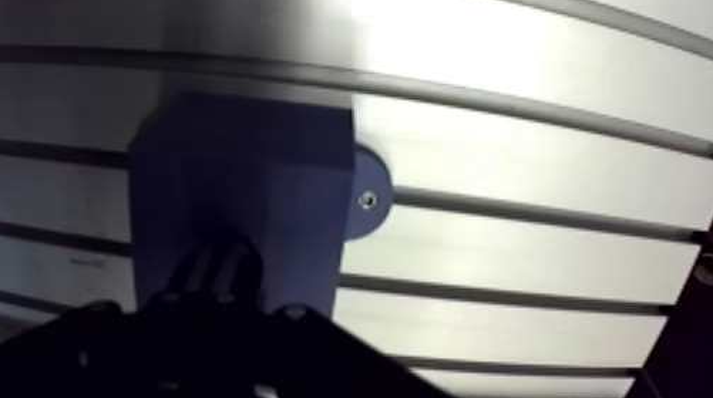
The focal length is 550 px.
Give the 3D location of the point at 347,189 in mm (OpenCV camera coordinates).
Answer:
(-3, -3, 173)

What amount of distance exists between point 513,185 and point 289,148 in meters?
0.116

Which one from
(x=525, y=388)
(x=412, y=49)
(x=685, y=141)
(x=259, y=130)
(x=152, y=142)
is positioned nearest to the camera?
(x=152, y=142)

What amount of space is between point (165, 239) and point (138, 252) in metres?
0.013

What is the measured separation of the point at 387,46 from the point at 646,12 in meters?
0.121

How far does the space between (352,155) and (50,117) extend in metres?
0.154

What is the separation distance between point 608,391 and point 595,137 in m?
0.177

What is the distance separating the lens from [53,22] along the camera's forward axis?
0.687 ft

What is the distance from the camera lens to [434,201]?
10.13 inches

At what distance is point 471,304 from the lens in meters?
0.278

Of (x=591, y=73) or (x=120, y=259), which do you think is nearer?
(x=591, y=73)

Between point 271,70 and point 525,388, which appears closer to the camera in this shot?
point 271,70

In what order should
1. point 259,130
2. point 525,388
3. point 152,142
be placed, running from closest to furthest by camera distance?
point 152,142 < point 259,130 < point 525,388

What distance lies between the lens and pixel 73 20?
0.210 metres

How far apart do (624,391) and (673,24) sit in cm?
23.0

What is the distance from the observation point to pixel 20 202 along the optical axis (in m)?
0.249

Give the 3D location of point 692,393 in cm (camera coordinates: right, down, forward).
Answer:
(124.8, 70.3, 163.9)

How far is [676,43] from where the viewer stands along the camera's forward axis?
0.733 ft

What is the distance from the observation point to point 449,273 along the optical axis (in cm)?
26.8

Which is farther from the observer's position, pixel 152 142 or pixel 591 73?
pixel 591 73

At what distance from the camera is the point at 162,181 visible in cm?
17.0

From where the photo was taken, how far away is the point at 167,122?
188mm

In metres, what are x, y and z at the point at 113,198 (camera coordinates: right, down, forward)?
(-0.119, -0.001, 0.249)
